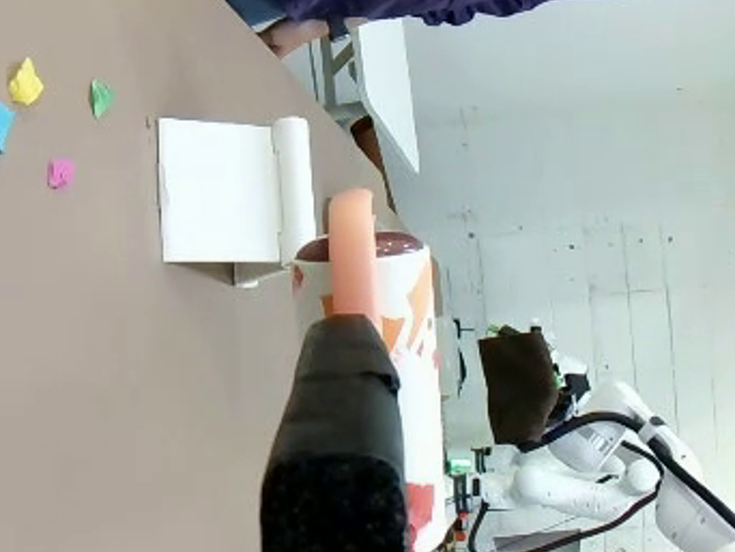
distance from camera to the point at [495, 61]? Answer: That's 3.783 metres.
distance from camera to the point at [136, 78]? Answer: That's 0.500 metres.
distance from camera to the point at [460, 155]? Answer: That's 4.275 metres.
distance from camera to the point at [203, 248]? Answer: That's 0.522 metres.
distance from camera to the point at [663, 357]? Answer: That's 3.904 metres.
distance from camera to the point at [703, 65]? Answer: That's 3.644 metres.
